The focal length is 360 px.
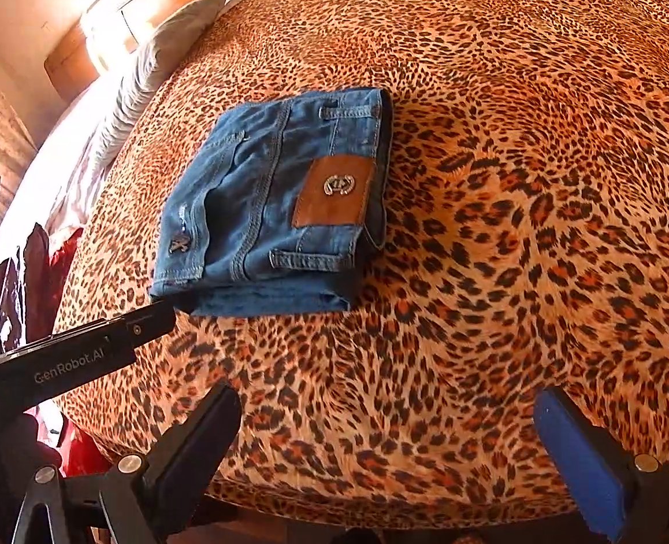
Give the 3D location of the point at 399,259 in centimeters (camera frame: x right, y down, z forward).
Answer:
(5.1, -1.0, 27.2)

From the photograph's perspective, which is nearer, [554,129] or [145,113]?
[554,129]

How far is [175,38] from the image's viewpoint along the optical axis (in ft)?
2.155

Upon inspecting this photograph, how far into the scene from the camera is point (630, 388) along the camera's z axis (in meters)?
0.167

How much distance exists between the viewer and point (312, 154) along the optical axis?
0.987ft

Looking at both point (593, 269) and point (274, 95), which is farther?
point (274, 95)

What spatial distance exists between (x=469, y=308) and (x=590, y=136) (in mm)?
225

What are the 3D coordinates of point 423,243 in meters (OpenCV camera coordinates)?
(0.070, -0.023, 0.271)

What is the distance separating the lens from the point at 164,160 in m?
0.481

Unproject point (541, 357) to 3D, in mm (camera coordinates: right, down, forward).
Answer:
(138, 58, 204)

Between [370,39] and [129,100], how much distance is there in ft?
2.070

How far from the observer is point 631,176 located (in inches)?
9.03

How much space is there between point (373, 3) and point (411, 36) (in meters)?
0.202

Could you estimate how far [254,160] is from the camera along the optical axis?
0.303 m

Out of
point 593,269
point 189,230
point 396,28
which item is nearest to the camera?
point 593,269

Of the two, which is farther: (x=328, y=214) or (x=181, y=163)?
(x=181, y=163)

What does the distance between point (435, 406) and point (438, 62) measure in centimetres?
40.0

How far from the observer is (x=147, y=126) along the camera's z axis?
573 millimetres

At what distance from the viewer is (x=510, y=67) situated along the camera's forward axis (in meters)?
0.336

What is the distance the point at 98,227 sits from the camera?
19.00 inches

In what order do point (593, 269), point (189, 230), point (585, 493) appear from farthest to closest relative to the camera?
point (189, 230), point (593, 269), point (585, 493)

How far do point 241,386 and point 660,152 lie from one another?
17.84 inches

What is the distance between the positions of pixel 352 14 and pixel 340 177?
474 millimetres
